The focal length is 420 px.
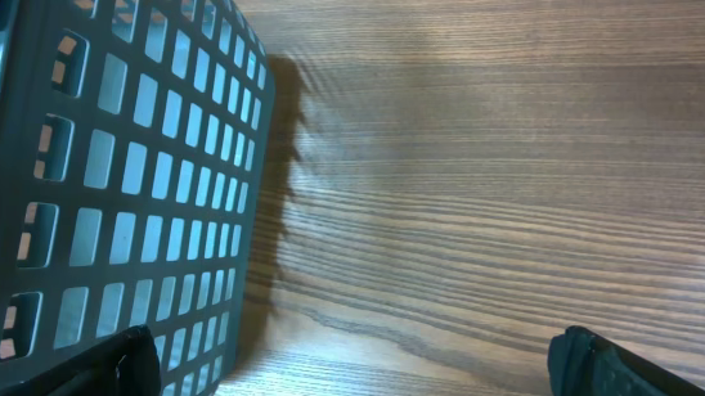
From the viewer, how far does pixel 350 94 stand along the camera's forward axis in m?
0.400

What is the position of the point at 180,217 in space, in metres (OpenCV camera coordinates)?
(-0.108, 0.013, 0.264)

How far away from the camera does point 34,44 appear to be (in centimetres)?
15.3

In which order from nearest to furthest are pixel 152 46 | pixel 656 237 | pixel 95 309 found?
1. pixel 95 309
2. pixel 152 46
3. pixel 656 237

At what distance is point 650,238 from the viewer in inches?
12.42

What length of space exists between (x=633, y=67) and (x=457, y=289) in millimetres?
233

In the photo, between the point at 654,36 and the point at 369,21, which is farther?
the point at 369,21

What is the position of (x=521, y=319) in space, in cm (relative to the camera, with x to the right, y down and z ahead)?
(13.7, 9.9, 33.3)

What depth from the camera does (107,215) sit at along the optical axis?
20.1cm

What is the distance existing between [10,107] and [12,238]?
0.047 m

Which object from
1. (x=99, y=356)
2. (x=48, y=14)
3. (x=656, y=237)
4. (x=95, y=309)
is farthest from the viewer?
(x=656, y=237)

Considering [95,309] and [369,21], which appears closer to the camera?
[95,309]

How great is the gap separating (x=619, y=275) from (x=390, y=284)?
0.182 m

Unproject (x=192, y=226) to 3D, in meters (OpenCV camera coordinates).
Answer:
(-0.107, 0.019, 0.280)

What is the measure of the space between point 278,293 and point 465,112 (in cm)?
23.8

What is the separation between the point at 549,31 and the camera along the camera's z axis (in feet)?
1.171

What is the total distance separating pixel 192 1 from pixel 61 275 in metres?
0.173

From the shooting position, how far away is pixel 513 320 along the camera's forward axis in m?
0.335

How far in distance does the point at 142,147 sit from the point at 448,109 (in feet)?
0.830

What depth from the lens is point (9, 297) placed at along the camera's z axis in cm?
15.4

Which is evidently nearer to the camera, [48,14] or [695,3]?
[48,14]

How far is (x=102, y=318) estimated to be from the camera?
203 millimetres

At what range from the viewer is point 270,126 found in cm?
41.8
